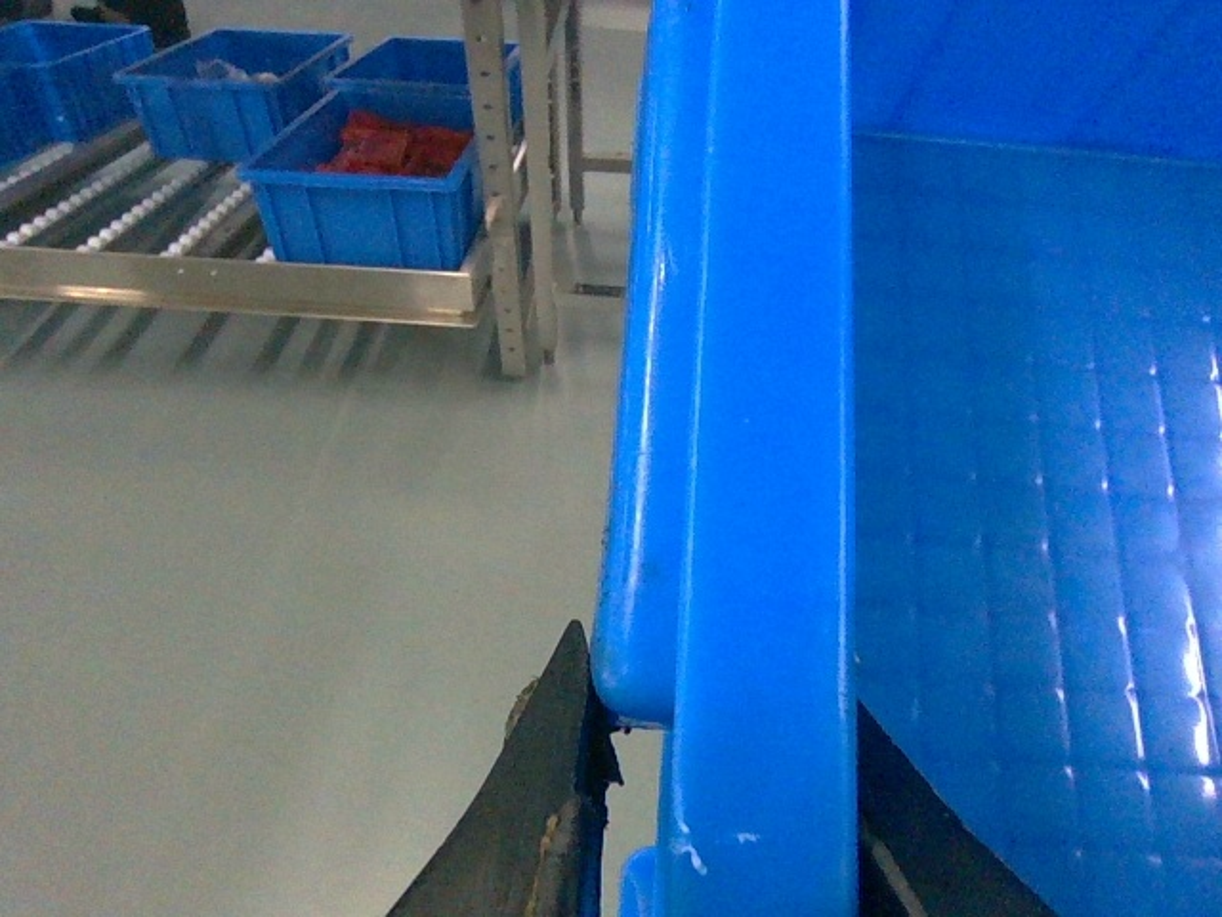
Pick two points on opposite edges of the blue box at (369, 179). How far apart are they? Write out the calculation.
Physical size ~ 37.3 cm
Opposite edges: (245, 179), (480, 179)
Apparent size = 480 - 245 = 235 px
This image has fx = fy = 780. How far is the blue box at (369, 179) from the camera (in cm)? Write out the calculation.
Distance = focal length * physical size / apparent size = 780 * 37.3 / 235 = 123.8 cm
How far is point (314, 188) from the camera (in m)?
1.23
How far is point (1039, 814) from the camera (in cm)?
21.1
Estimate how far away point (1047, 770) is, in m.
0.21
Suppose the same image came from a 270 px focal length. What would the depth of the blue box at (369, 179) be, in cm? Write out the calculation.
Distance = focal length * physical size / apparent size = 270 * 37.3 / 235 = 42.9 cm
